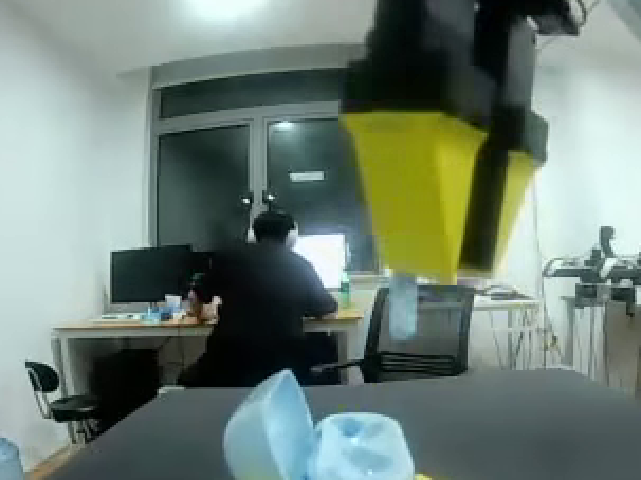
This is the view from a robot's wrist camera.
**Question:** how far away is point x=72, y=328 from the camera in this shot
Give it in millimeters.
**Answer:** 2056 mm or so.

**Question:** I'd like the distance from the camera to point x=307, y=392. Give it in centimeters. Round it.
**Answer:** 64 cm.

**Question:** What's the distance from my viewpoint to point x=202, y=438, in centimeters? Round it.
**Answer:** It's roughly 45 cm from the lens.

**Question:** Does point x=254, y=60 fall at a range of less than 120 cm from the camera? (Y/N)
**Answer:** N

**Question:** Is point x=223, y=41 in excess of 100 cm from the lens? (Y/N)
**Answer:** Y

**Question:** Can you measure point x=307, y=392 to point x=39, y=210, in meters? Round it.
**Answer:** 2.16 m

